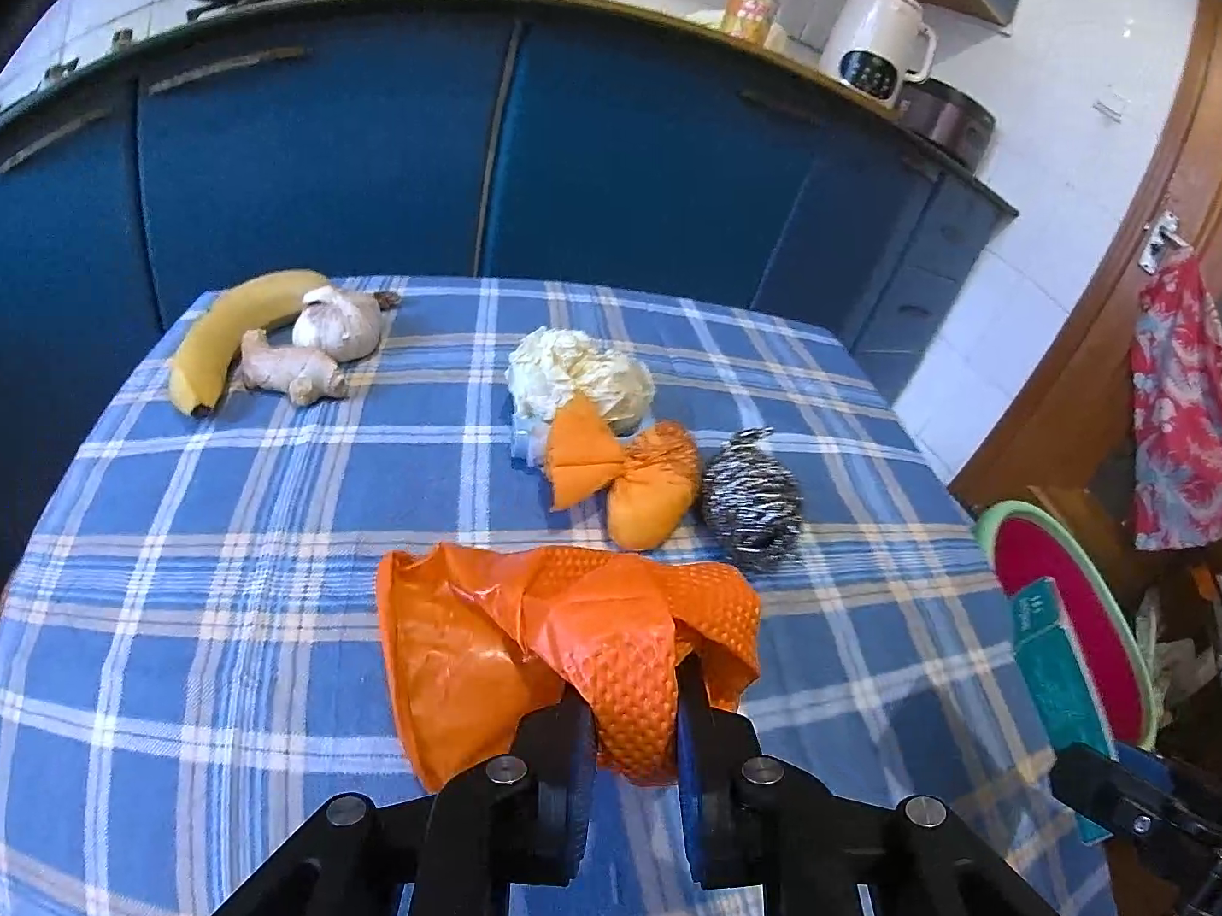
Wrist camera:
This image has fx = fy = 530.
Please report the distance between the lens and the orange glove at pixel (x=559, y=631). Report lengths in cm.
Approximately 10.8 centimetres.

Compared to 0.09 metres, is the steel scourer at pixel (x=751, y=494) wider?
No.

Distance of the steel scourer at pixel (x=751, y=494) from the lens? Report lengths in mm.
Somewhere near 212 millimetres.

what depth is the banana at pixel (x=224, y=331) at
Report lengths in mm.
Looks like 215 millimetres.

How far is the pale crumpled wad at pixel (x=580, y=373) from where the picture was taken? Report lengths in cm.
23.1 centimetres from the camera.

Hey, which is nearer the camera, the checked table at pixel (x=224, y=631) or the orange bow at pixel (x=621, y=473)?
The checked table is nearer.

